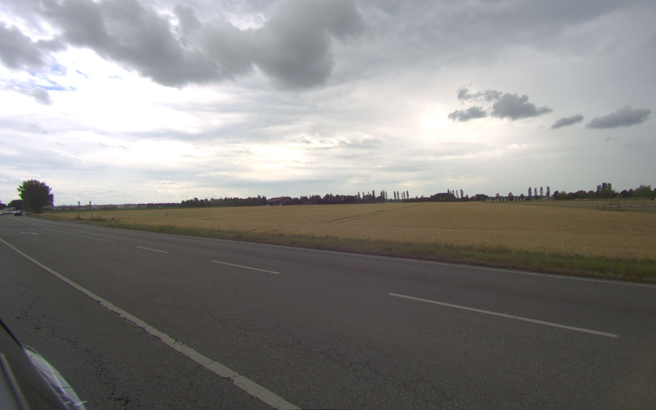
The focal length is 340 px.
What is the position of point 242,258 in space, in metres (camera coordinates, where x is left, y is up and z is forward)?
(2.49, -1.65, 10.59)

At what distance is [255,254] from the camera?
1145cm

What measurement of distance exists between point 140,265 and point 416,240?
34.5ft

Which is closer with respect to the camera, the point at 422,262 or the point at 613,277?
the point at 613,277

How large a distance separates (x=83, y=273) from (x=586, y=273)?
1145 centimetres

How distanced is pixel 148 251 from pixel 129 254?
0.90 metres

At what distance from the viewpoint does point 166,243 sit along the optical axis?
51.4 feet

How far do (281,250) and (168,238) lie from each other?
31.1 ft

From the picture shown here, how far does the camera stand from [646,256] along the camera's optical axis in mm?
9641

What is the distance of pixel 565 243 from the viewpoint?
1235cm

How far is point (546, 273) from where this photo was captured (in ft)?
25.1

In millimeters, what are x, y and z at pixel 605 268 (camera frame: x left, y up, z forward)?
(-6277, -1400, 7558)

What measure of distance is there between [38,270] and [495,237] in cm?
1585

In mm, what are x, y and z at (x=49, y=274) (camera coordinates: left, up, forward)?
(6444, -1619, 8037)

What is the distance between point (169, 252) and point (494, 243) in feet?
39.2

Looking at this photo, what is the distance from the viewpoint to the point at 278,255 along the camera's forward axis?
1128cm

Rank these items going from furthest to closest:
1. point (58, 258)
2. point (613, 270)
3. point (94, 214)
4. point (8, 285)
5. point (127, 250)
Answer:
point (94, 214) → point (127, 250) → point (58, 258) → point (613, 270) → point (8, 285)

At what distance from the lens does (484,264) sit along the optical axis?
884cm

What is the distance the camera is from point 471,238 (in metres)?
14.4

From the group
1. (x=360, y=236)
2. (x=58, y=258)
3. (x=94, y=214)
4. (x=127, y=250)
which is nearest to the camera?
(x=58, y=258)

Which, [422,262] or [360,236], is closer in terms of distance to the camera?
[422,262]

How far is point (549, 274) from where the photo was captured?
25.1 feet

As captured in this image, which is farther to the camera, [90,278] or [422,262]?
[422,262]
